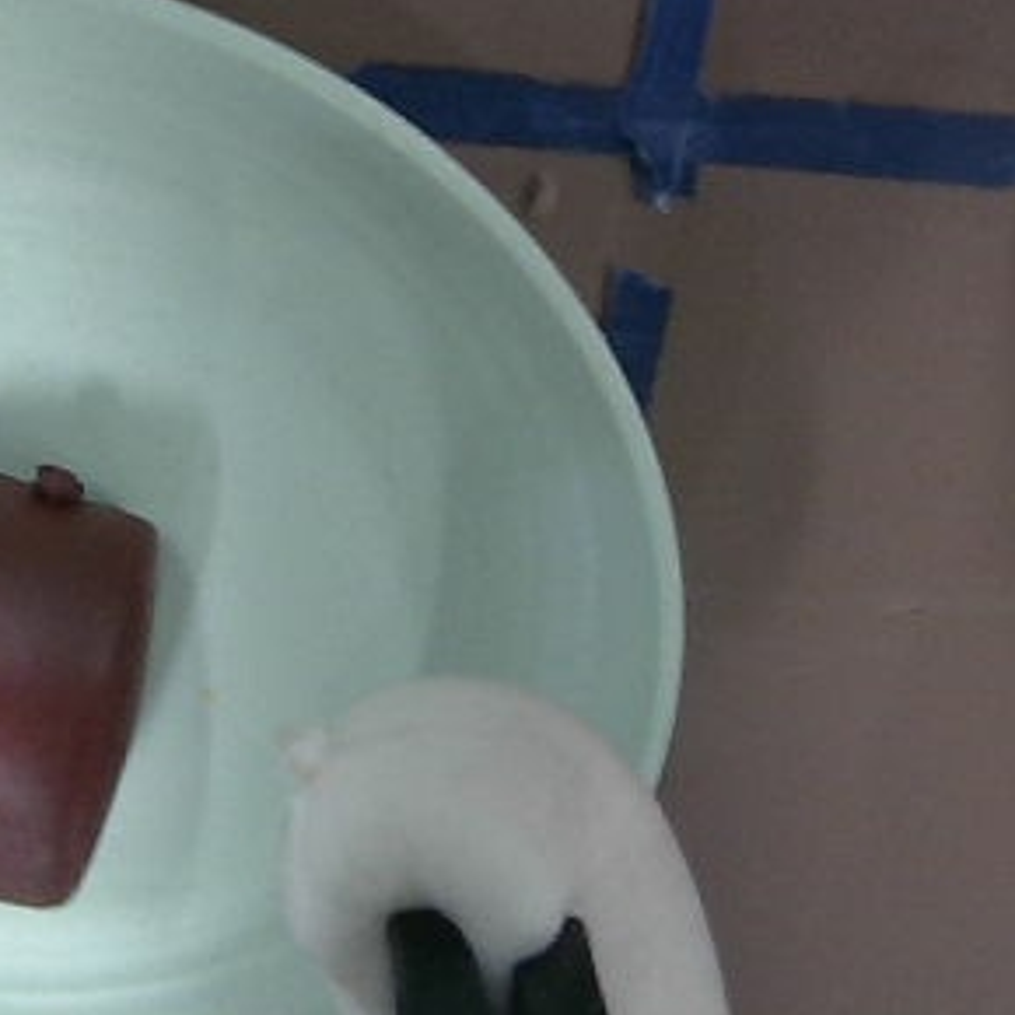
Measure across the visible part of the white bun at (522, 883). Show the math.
True size ≈ 4.4 cm
Endpoints: (285, 883), (694, 883)
Size in the image = 694 - 285 = 409 px
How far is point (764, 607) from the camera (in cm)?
25.4
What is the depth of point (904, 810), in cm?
27.1
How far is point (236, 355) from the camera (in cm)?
22.9
